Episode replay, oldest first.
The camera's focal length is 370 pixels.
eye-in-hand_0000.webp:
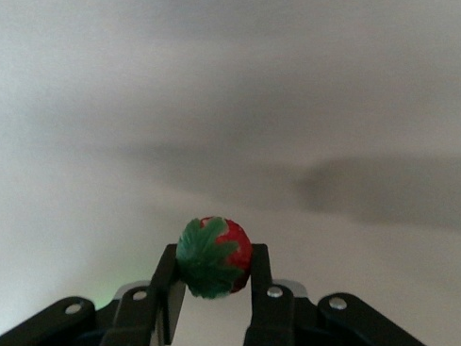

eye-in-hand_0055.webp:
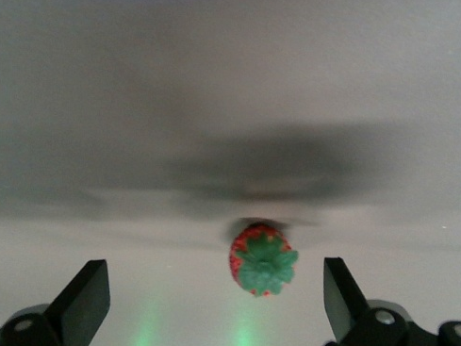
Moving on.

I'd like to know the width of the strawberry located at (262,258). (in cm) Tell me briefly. In reality, the strawberry located at (262,258) is 3.0 centimeters wide.
